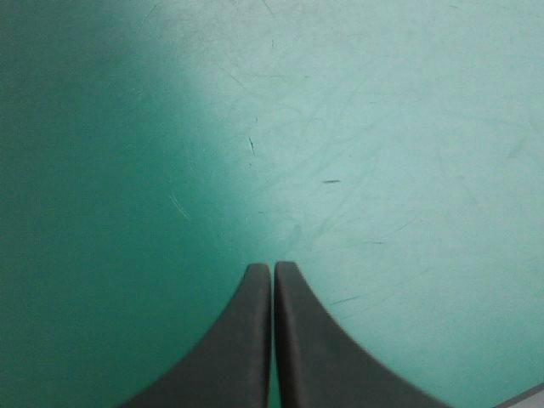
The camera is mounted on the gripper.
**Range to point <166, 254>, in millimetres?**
The depth is 228 millimetres.

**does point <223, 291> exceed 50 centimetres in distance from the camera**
no

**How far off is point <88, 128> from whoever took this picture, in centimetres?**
Around 26 centimetres.

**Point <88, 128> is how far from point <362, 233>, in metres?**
It comes to 0.17 metres.

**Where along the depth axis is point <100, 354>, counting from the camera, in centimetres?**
It's roughly 22 centimetres from the lens.

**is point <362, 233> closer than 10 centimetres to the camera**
no

